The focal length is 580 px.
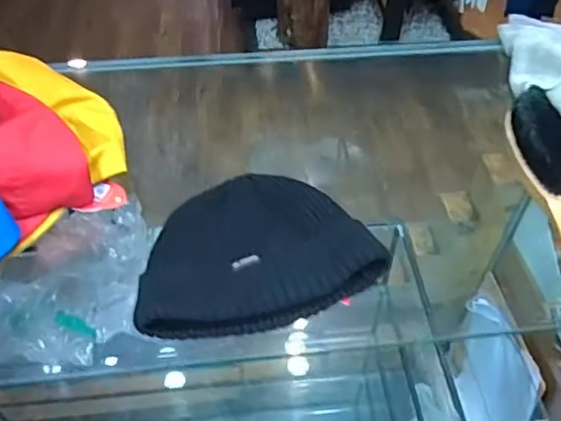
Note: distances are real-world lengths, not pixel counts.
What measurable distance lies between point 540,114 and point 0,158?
491mm

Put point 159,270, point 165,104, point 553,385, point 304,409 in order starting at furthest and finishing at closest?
point 165,104 → point 304,409 → point 553,385 → point 159,270

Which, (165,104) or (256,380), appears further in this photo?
(165,104)

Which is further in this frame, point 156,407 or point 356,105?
point 356,105

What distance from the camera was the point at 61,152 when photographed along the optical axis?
48.8 centimetres

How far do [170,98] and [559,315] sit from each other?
2043mm

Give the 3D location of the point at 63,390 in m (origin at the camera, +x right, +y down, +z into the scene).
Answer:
(-0.546, 0.453, 1.456)

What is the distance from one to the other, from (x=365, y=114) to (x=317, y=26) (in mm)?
459

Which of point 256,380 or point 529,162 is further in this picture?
point 256,380

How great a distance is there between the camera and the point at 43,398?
4.672 ft

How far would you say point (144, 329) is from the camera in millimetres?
436

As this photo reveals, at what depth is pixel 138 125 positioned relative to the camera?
240.8cm

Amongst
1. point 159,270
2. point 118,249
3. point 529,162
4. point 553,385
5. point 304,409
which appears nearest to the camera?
point 159,270

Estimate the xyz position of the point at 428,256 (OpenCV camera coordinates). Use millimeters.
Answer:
(284, 88, 1111)

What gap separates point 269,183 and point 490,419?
80.5cm

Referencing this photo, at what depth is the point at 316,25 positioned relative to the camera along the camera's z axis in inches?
104.41

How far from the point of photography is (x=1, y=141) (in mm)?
470

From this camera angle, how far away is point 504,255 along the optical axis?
1072mm

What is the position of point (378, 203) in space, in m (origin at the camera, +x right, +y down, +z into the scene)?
(0.362, -0.026, 2.137)

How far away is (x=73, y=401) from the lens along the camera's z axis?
1.49 m

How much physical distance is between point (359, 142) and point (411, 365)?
1.44 metres

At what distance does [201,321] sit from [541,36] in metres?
0.53

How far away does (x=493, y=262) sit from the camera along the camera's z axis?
1.10m
